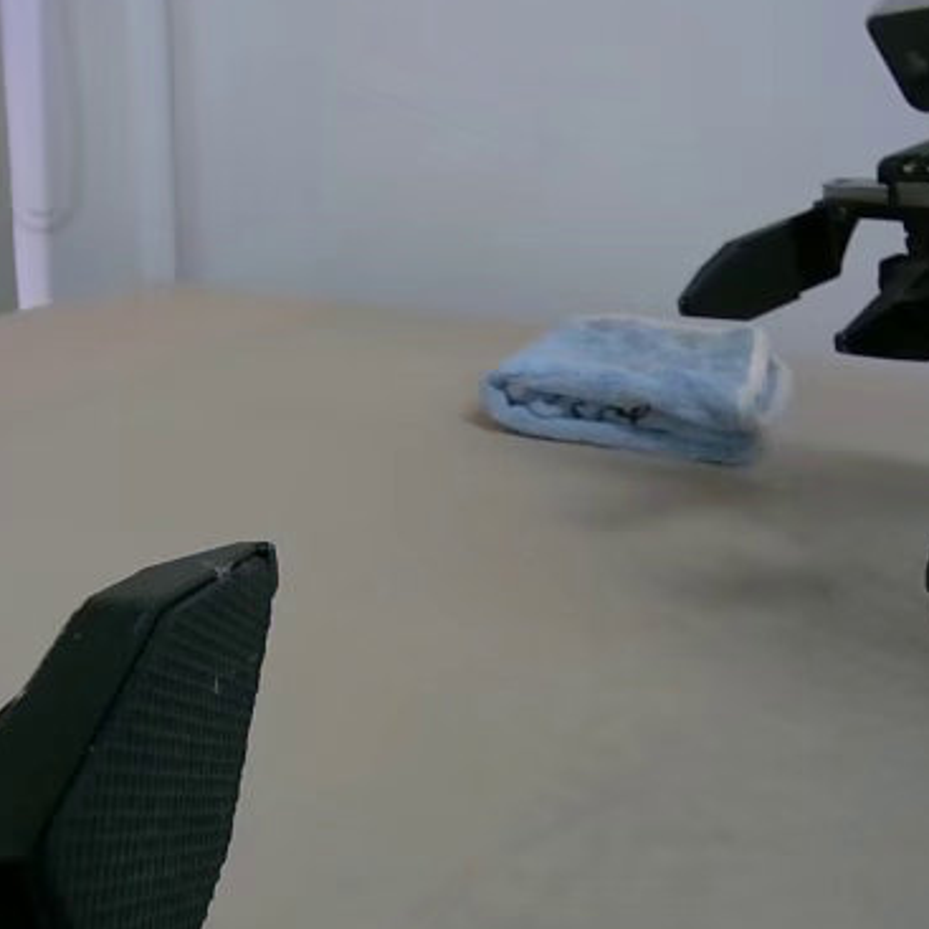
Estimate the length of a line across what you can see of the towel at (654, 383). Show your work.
Physical size: about 14.9 cm
Endpoints: (502, 365), (786, 400)
Size in the image = sqrt((786 - 502)^2 + (400 - 365)^2) = 286 px
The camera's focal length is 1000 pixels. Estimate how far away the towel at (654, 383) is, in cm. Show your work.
Depth = focal length * physical size / size in the image = 1000 * 14.9 / 286 = 52.1 cm
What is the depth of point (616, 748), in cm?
26.4
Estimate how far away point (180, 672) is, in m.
0.079
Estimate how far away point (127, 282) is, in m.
0.934
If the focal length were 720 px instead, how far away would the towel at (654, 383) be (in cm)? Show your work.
Depth = focal length * physical size / size in the image = 720 * 14.9 / 286 = 37.5 cm
